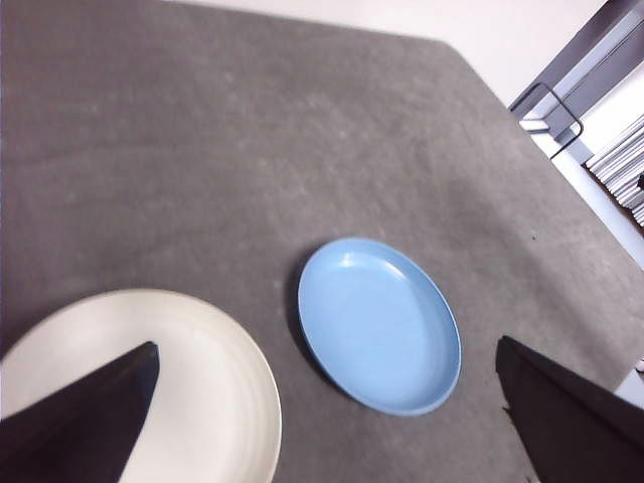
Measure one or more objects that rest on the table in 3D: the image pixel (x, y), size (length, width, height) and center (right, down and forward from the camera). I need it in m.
- blue plate: [375, 322], [0.195, 0.181, 0.022], [0.063, 0.086, 0.496] m

